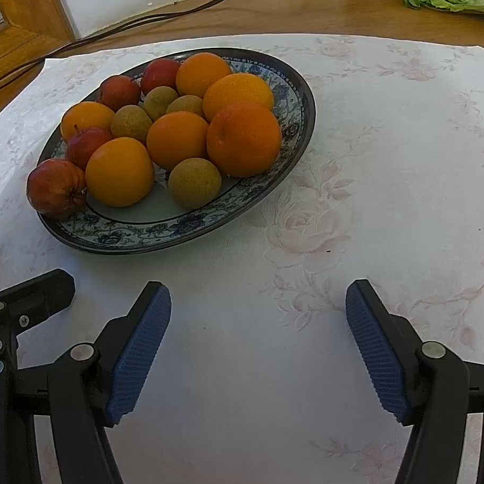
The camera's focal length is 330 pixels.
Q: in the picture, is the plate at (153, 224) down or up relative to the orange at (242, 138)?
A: down
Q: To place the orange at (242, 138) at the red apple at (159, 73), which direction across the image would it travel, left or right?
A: left
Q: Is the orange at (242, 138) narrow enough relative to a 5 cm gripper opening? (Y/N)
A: Y.
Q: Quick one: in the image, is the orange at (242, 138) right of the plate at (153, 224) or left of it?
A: right
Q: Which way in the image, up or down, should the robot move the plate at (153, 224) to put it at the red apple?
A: up
